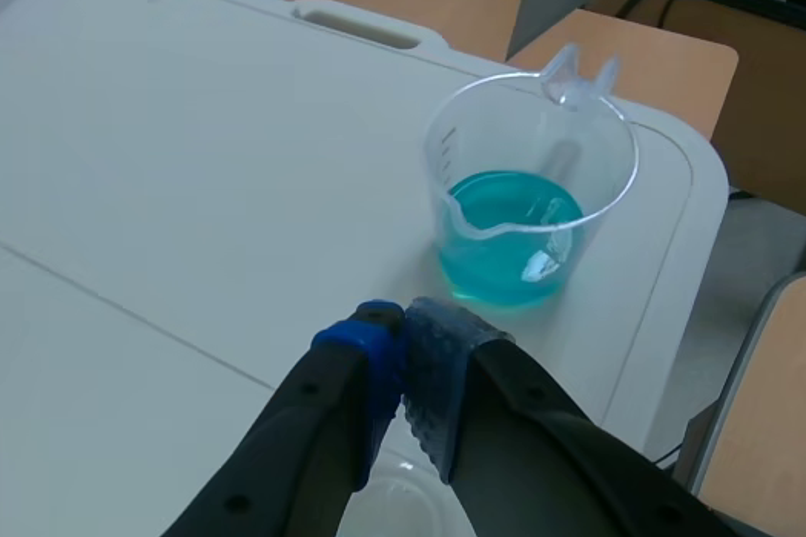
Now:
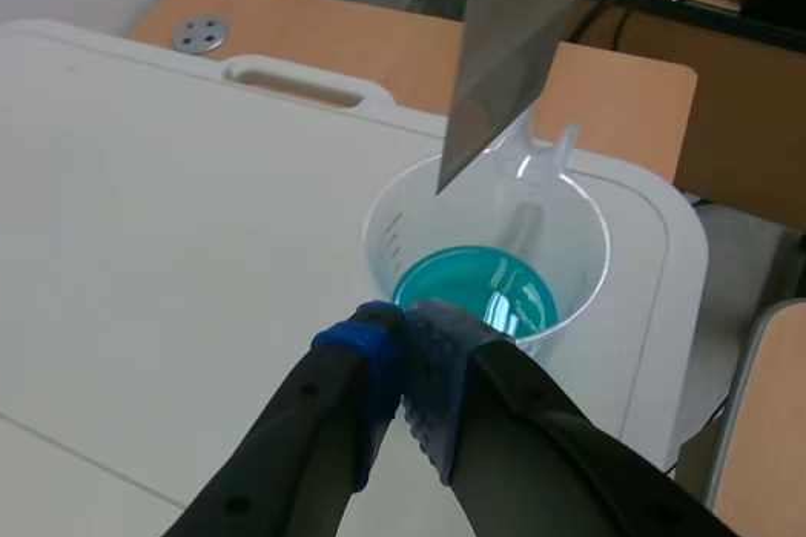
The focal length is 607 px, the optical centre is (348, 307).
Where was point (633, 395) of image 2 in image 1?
[647, 308]
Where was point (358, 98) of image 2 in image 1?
[415, 42]
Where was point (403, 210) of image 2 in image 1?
[457, 127]
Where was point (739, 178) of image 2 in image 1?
[771, 168]
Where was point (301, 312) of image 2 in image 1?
[355, 221]
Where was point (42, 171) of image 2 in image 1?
[124, 87]
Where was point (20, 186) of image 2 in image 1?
[105, 100]
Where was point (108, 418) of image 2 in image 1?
[180, 298]
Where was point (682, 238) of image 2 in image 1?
[705, 180]
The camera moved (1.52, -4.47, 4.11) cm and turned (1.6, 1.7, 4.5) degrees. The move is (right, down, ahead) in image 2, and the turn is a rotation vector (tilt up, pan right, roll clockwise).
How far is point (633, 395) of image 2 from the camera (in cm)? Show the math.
Match in image 1: (647, 308)
Lens distortion: small
Corrected for the turn = (647, 308) rotated by (-1.6, -1.7, -4.5) degrees = (625, 302)
Shift in y = 302 - 395 = -93 px
Pixels from centre = 302 - 307 = -5 px
Depth = (focal length × move down - pixels from centre × move ahead) / shift = (607 × (-4.47) - (-5) × 4.11) / (-93) = (-2713.29 - (-20.55)) / (-93) = -2692.74 / (-93) = 29.0 cm
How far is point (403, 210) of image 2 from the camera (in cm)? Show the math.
Match in image 1: (457, 127)
Lens distortion: small
Corrected for the turn = (457, 127) rotated by (-1.6, -1.7, -4.5) degrees = (424, 139)
Shift in y = 139 - 210 = -71 px
Pixels from centre = 139 - 307 = -168 px
Depth = (focal length × move down - pixels from centre × move ahead) / shift = (607 × (-4.47) - (-168) × 4.11) / (-71) = (-2713.29 - (-690.48)) / (-71) = -2022.81 / (-71) = 28.5 cm
